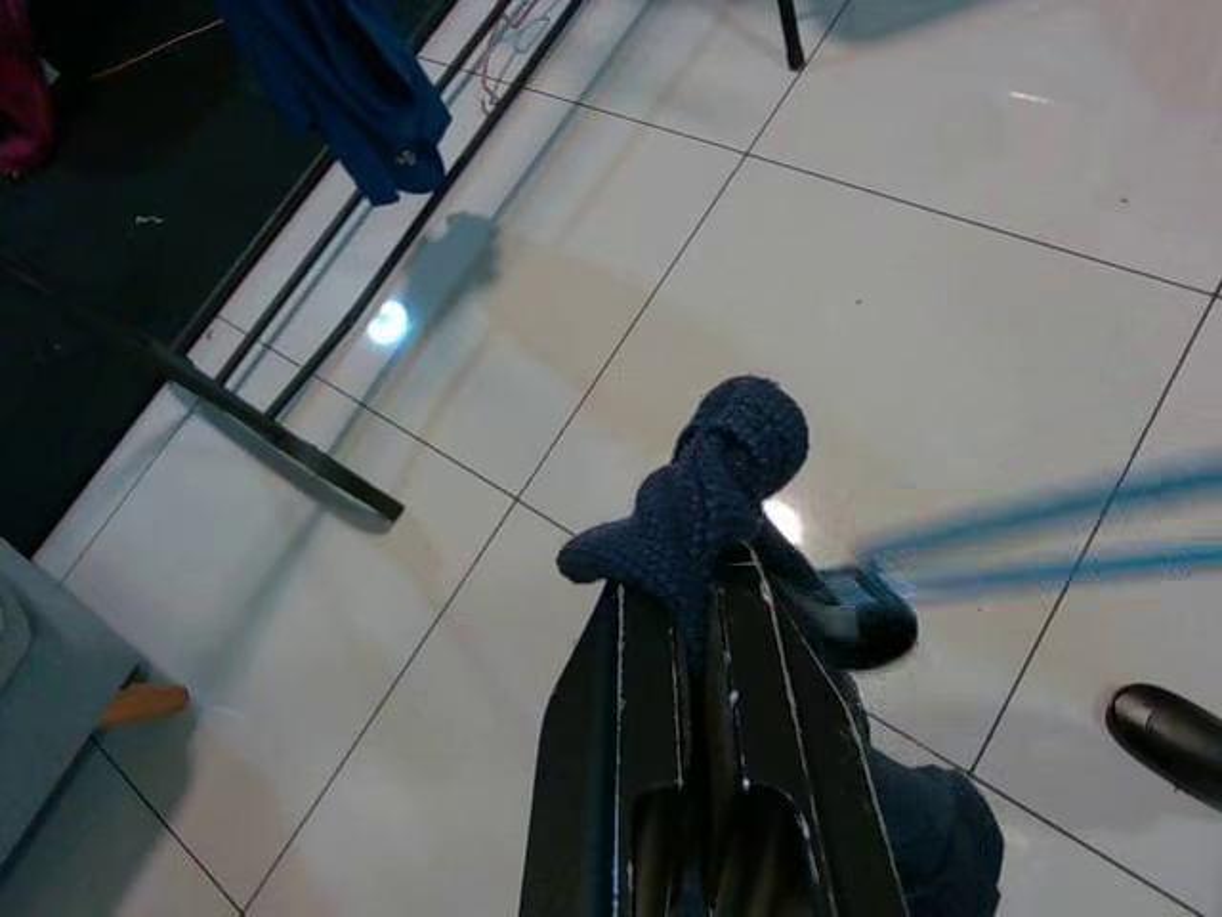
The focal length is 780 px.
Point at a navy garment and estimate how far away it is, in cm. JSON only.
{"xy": [337, 67], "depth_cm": 81.0}
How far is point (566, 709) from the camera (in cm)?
7.8
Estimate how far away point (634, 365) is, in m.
0.995
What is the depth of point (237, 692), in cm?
99.4
